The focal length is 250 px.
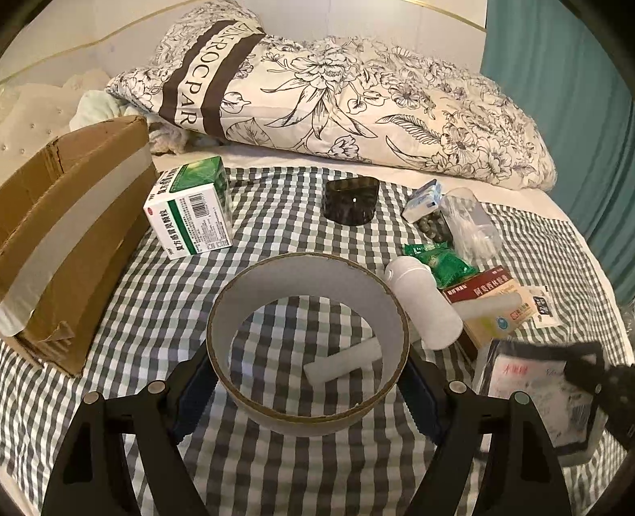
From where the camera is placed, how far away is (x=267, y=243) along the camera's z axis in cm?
27.3

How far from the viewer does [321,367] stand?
17.9 cm

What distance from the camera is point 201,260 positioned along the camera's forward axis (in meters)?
0.248

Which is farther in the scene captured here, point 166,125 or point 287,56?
point 166,125

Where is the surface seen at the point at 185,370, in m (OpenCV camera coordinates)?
(-0.048, 0.041, 0.075)

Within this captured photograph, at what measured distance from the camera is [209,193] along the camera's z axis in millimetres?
213

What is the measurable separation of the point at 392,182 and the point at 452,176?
0.175 metres

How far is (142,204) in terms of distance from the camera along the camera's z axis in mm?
251

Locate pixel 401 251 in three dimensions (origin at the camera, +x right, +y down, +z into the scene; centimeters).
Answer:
(9.9, -0.8, 28.5)

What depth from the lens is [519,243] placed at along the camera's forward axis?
12.31 inches

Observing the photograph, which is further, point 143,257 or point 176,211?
point 143,257

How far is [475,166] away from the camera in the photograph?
422 millimetres

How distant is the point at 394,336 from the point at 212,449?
5.73 inches

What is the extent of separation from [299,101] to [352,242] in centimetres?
25.4

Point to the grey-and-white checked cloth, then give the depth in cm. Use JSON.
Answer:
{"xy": [275, 204], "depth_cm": 32.7}

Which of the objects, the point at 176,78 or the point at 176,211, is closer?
the point at 176,211

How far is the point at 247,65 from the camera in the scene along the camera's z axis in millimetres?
326

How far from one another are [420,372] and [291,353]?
12.7cm
